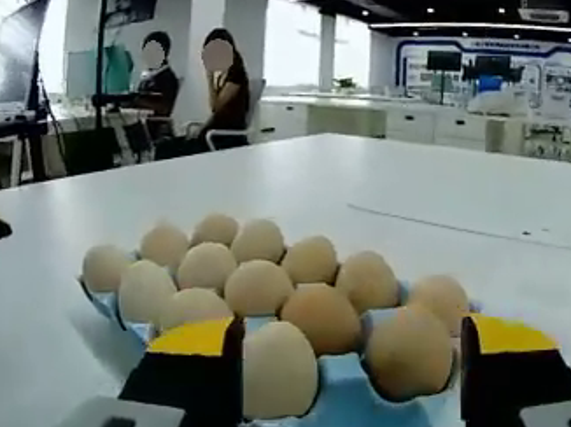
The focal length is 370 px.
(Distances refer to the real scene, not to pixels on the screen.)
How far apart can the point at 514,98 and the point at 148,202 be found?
2722 mm

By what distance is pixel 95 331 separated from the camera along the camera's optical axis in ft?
0.754

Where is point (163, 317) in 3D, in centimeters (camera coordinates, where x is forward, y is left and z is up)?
(18.5, 6.5, -5.7)

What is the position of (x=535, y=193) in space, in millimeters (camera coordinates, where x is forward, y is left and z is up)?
(544, -435, 21)

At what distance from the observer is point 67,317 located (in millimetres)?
239

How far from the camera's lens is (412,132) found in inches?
104.38

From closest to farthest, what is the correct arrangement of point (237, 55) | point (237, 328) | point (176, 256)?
point (237, 328) < point (176, 256) < point (237, 55)

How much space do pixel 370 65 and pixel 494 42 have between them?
2299mm

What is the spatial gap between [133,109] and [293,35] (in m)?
3.996

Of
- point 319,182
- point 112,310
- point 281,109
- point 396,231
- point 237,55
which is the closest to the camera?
point 112,310

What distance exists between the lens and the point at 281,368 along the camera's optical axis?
0.482ft

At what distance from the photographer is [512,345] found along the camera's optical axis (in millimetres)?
82

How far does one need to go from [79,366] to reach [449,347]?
211 millimetres

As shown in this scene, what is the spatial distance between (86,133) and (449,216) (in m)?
2.033

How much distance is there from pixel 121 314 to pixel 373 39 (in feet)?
20.778

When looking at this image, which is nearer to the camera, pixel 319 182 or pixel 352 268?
pixel 352 268

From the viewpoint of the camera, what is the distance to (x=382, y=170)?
72.6 cm

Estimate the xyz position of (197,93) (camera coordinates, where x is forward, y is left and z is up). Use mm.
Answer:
(4599, 1204, 1524)

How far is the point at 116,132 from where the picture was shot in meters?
2.065

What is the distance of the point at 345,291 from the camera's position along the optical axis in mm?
220

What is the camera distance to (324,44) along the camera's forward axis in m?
5.523

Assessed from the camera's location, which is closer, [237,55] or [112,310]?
[112,310]

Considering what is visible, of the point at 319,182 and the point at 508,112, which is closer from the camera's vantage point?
the point at 319,182
